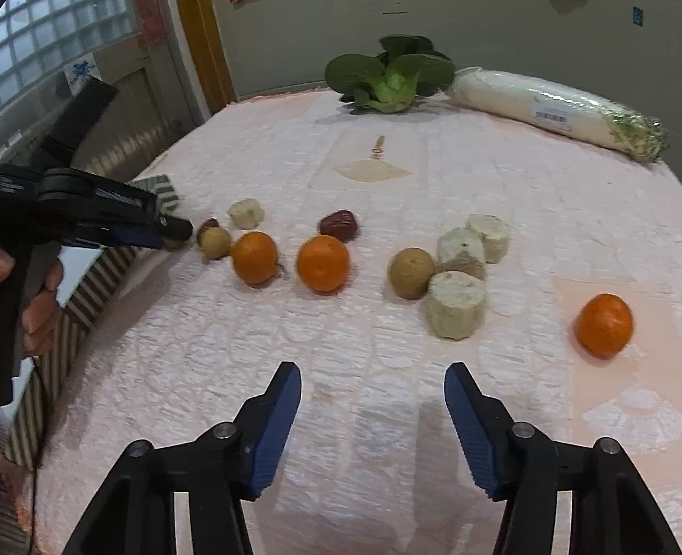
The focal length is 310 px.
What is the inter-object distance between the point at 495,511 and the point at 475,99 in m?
0.437

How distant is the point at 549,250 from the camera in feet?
0.586

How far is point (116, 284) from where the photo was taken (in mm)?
238

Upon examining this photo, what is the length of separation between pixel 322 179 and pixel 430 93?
0.255 metres

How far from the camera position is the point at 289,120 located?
1.405ft

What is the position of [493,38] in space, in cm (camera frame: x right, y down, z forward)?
(30.9, -51.9, 45.2)

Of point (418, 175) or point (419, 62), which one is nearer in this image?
point (418, 175)

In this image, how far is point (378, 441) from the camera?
12.4 cm

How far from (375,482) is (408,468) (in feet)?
0.051

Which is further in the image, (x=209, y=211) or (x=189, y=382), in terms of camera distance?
(x=209, y=211)

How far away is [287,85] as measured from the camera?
69.9 centimetres

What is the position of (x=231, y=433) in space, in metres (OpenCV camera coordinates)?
(-0.030, 0.041, 0.071)

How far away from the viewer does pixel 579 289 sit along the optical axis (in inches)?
6.01

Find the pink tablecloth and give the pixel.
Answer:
(466, 175)

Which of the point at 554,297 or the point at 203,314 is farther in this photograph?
the point at 203,314

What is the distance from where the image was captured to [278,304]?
0.189 m

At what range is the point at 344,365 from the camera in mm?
154

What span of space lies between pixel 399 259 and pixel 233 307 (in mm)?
109
